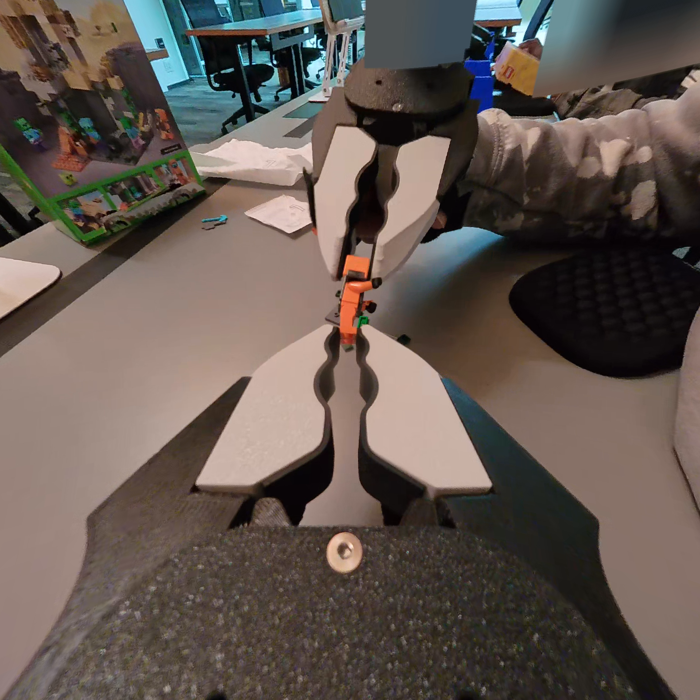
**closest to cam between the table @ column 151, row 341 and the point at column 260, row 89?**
The table @ column 151, row 341, I think.

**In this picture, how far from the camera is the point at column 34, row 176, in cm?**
It's 32.3 centimetres away.

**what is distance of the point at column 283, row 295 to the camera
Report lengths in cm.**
The point at column 283, row 295 sits about 30.3 centimetres away.

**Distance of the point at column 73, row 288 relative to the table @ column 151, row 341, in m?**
It comes to 0.151 metres.

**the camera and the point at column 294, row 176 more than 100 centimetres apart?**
no

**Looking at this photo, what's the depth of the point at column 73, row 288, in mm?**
326 millimetres.

